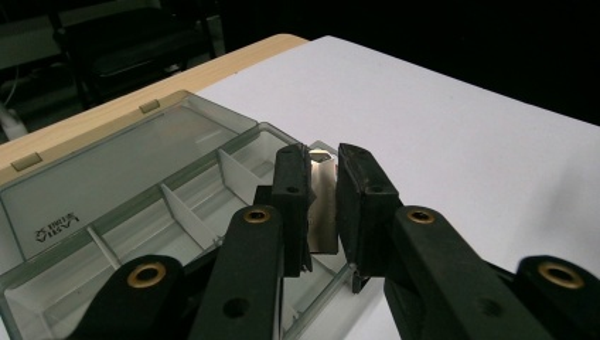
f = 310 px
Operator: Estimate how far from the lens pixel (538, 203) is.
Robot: That's 259 mm.
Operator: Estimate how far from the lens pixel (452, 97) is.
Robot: That's 375 mm.
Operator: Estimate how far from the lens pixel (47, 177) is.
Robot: That's 256 mm.
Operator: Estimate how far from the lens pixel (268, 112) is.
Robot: That's 340 mm.
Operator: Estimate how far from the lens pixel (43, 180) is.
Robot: That's 254 mm.
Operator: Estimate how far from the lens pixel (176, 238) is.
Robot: That's 222 mm.
